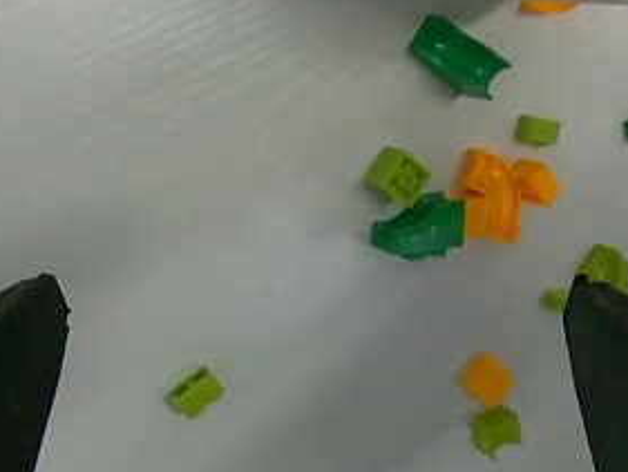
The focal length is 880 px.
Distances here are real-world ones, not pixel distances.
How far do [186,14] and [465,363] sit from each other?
0.608 feet

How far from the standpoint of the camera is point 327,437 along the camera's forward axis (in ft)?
1.126

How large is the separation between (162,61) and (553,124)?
0.163 metres

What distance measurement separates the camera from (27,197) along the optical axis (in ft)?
0.881

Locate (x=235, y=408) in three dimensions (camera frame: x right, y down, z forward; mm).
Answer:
(-28, 62, 321)

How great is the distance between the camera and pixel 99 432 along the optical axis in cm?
29.8

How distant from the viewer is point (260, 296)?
1.031 feet

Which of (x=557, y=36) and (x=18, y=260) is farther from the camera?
(x=557, y=36)

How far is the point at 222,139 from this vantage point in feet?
0.960

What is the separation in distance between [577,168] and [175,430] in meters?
0.198

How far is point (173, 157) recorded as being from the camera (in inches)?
11.29

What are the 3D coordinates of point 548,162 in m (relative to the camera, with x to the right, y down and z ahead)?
(0.098, -0.031, 0.362)

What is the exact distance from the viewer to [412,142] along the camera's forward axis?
329mm

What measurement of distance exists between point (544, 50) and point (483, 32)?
3.2cm

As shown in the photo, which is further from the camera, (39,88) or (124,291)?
(124,291)

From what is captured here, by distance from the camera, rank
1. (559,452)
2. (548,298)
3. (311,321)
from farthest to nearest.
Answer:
(559,452) > (548,298) > (311,321)

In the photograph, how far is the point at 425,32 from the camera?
0.314m

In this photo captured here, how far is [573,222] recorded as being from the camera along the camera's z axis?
378 millimetres

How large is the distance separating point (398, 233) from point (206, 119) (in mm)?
82

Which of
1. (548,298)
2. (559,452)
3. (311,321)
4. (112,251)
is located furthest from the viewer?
(559,452)

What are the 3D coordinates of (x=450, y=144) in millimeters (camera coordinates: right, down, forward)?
(53, -36, 337)

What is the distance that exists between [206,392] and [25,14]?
138 mm
